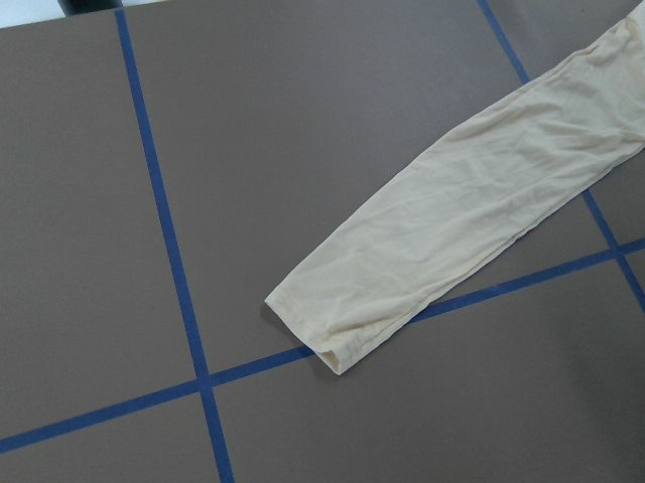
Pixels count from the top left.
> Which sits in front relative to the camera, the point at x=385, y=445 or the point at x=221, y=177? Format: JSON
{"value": "point at x=385, y=445"}
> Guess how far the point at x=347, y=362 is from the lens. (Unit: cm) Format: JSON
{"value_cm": 39.2}
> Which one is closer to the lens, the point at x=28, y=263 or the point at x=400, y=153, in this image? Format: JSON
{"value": "point at x=28, y=263"}
